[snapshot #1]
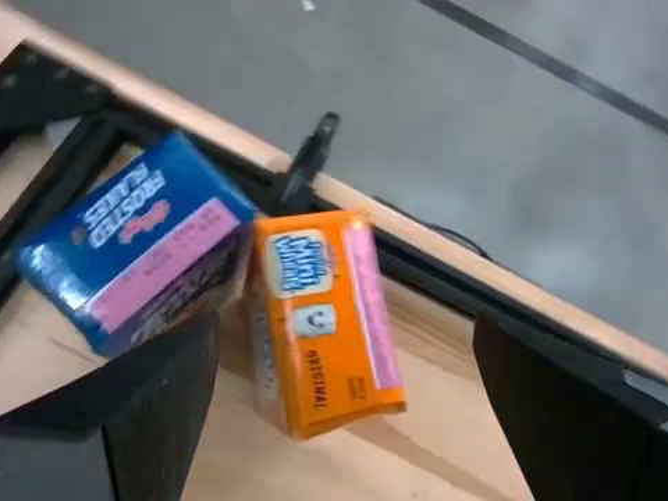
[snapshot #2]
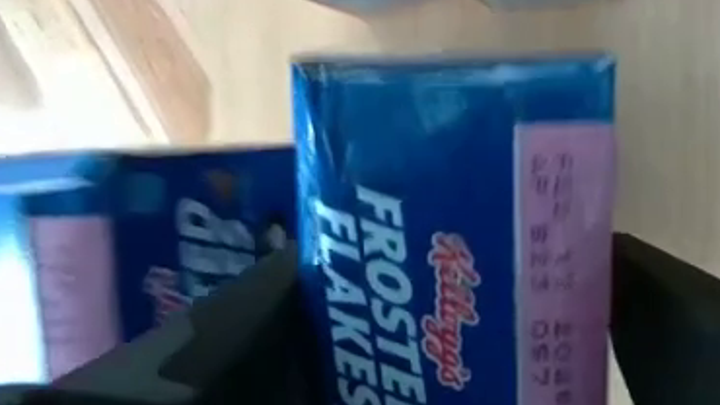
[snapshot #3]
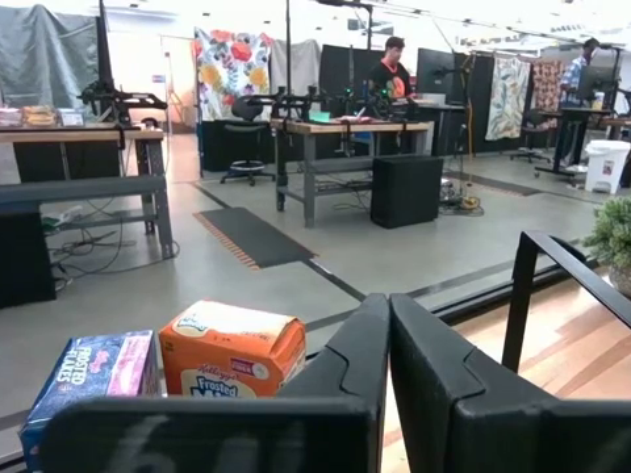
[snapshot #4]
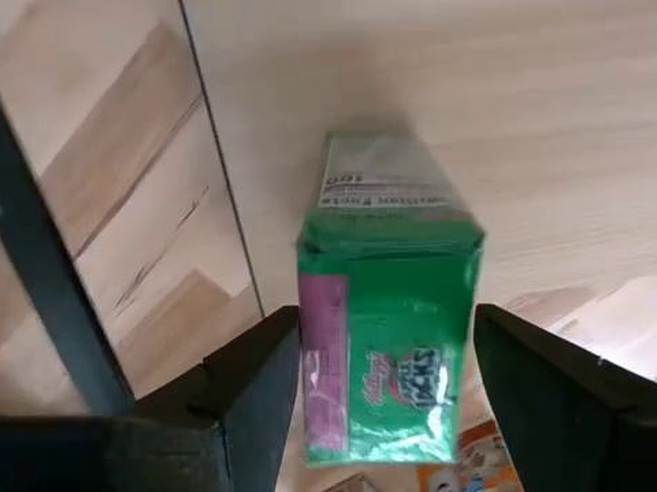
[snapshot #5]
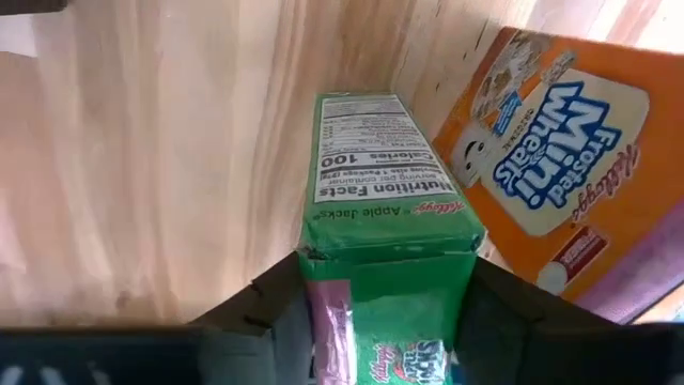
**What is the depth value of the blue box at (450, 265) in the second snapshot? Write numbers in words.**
Eight centimetres.

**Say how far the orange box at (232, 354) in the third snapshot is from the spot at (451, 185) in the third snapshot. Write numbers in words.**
Four hundred eighty-six centimetres.

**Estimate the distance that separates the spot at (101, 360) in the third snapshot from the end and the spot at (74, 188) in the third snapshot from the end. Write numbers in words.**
Two hundred sixty-nine centimetres.

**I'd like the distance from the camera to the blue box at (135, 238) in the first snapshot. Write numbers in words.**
Fourteen centimetres.

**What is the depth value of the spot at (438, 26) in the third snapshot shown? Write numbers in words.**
Five hundred eight centimetres.

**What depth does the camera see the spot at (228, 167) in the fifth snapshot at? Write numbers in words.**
Nineteen centimetres.

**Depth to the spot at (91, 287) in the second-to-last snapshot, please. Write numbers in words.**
Twenty-nine centimetres.

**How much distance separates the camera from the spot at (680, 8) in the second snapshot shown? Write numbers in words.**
Twenty centimetres.

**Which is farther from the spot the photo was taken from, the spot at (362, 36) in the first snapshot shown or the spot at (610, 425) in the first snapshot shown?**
The spot at (362, 36) in the first snapshot shown.

